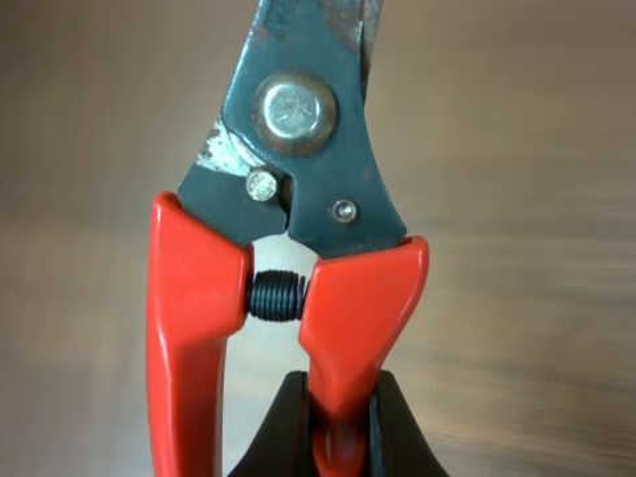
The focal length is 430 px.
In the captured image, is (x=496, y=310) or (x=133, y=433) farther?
(x=133, y=433)

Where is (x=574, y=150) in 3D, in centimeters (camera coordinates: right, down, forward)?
(17.6, -6.0, 28.2)

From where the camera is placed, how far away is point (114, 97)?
375 mm

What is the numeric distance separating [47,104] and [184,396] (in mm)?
404

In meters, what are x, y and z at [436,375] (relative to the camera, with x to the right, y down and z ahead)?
(0.080, 0.092, 0.282)

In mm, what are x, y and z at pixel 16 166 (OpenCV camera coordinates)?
(-262, -63, 388)

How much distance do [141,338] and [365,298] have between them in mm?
302

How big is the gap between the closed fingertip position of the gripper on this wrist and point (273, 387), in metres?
0.226

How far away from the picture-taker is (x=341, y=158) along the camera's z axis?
0.074 m

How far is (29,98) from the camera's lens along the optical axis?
1.301 feet

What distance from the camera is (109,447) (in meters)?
0.329

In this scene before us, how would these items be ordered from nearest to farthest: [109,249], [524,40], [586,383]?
1. [586,383]
2. [524,40]
3. [109,249]

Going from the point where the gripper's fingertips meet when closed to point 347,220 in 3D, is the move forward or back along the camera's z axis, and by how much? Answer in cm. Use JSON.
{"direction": "back", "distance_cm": 1.9}

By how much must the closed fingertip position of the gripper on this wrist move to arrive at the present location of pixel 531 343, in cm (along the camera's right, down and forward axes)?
(13.5, 3.5, 17.6)

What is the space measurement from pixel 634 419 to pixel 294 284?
28.3cm

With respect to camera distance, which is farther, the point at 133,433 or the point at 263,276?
the point at 133,433

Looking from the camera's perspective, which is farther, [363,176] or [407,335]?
[407,335]

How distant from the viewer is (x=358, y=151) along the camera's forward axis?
74 millimetres

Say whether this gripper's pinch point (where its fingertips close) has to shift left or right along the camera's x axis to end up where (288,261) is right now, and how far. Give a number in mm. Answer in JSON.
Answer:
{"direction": "left", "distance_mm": 26}

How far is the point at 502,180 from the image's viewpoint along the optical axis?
291 mm

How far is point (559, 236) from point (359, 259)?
0.253 meters

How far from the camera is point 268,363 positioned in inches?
12.21

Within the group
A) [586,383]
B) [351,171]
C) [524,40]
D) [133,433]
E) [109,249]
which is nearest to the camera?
[351,171]

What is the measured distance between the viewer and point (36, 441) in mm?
343

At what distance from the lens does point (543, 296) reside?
0.274 m

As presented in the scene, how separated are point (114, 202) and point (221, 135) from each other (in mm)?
319

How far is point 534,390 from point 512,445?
1.50 inches
